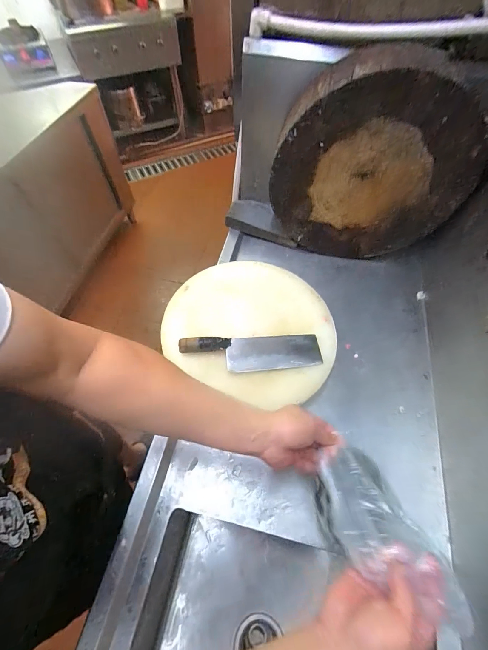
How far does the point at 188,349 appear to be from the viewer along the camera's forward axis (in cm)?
60.2

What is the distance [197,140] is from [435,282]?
89.44 inches

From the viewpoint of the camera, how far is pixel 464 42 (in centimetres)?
52.7

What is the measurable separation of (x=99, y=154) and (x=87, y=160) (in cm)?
6.0

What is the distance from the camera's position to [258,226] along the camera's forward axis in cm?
83.7

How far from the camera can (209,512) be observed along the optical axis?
0.529 m

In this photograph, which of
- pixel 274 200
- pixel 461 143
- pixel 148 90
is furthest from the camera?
pixel 148 90

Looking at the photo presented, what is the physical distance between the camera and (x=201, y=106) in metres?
2.209

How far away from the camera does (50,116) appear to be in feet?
4.680

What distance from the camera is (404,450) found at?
58.1cm

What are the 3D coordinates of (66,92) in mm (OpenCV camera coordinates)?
(-840, -1101, 1353)

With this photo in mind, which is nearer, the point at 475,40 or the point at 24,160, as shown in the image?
the point at 475,40

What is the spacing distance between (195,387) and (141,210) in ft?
6.087

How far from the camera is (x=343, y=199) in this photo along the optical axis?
688 mm

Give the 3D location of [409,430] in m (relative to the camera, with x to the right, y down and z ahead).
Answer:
(0.336, 0.214, 0.595)

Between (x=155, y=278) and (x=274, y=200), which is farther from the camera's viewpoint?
(x=155, y=278)

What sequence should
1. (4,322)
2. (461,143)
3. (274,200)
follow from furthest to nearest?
(274,200)
(461,143)
(4,322)

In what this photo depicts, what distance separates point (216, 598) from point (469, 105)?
1.103 m

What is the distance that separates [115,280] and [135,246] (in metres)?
0.265

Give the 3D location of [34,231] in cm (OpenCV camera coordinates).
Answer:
(-98.5, -44.4, 135.0)

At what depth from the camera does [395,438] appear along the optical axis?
0.592 m

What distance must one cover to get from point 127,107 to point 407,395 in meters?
2.482

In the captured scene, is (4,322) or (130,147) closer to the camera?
(4,322)
